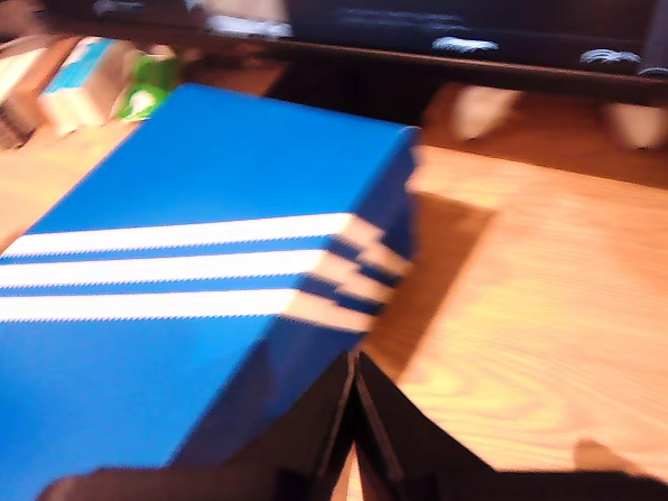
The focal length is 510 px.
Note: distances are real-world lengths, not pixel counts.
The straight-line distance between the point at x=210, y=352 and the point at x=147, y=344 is 35 millimeters.
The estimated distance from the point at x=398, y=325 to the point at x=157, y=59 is 477 millimeters.
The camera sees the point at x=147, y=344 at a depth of 247 millimeters.
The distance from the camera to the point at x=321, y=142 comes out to 304 millimeters.
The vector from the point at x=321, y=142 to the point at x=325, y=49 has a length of 95 millimeters.
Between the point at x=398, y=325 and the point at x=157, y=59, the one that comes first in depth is the point at x=398, y=325.
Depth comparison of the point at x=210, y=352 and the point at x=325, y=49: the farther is the point at x=325, y=49.
